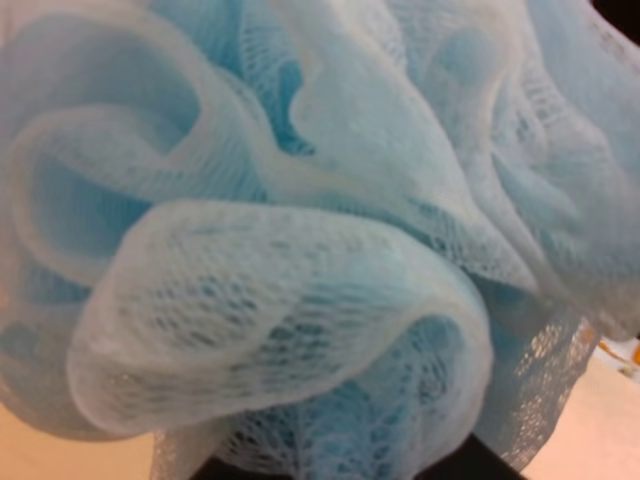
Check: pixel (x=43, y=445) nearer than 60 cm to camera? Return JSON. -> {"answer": true}
